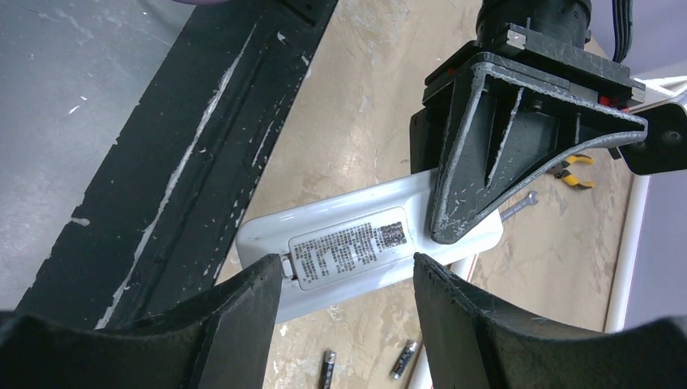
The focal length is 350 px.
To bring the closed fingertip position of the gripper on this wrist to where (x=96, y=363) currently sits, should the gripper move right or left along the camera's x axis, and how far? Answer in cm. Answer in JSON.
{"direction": "left", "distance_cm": 3.0}

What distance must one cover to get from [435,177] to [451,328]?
0.090m

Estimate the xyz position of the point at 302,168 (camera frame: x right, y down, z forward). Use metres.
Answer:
(-0.045, -0.029, 0.336)

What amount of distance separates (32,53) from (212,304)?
27.3 centimetres

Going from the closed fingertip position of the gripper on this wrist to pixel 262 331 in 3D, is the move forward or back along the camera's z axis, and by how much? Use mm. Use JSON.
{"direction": "back", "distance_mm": 36}

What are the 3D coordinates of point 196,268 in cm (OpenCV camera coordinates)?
(-12.5, 5.6, 28.5)

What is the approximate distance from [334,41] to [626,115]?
10.90 inches

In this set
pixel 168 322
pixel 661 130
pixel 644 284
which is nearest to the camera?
pixel 168 322

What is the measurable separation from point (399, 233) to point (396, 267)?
1.5cm

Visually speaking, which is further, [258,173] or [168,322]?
[258,173]

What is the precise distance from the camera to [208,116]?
0.974ft

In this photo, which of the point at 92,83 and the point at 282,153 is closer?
the point at 92,83

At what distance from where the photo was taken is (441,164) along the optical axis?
162 mm

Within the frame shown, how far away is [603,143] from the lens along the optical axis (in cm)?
17.3

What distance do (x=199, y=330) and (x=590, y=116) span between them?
186 millimetres

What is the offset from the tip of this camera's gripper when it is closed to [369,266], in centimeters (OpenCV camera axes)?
(1.1, 0.3, 0.6)

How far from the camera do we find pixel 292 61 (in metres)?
0.341

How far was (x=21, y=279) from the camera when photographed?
0.229m

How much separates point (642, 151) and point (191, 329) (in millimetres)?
253

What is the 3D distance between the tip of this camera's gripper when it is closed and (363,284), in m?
0.016

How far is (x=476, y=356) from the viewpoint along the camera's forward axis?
0.072m

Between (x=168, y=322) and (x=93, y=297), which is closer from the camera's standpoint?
(x=168, y=322)

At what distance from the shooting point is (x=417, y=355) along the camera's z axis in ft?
1.255

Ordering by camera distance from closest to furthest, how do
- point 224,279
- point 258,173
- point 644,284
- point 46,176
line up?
point 46,176, point 224,279, point 258,173, point 644,284

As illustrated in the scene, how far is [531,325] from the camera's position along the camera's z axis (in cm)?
7.1

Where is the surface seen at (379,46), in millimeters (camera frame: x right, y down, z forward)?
(33, -171, 393)

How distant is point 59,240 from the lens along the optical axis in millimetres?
240
